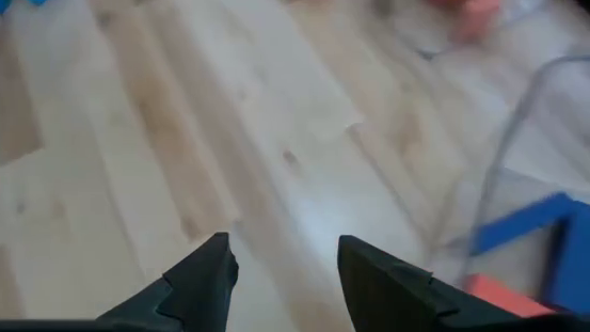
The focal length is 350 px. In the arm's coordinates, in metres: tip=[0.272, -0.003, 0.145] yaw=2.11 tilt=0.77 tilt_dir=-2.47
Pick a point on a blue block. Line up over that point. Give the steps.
Blue block: pixel (541, 214)
Where the gripper would land: (295, 298)
Error right in the picture ≈ 0.166 m
Error up in the picture ≈ 0.049 m
Picture right, in the arm's axes = (cos(yaw), sin(yaw)) = (cos(2.11), sin(2.11)) = (-0.513, 0.858)
Picture up, in the arm's axes = (-sin(yaw), cos(yaw)) = (-0.858, -0.513)
Move = error right × picture right + error up × picture up = 0.166 × (-0.513, 0.858) + 0.049 × (-0.858, -0.513) = (-0.127, 0.117) m
Target = tip + move = (0.272, -0.003) + (-0.127, 0.117) = (0.145, 0.114) m
Distance to move = √((-0.127)² + 0.117²) = 0.173 m
Already lined up (within 0.02 m)? 0.173 ≥ 0.02, so no
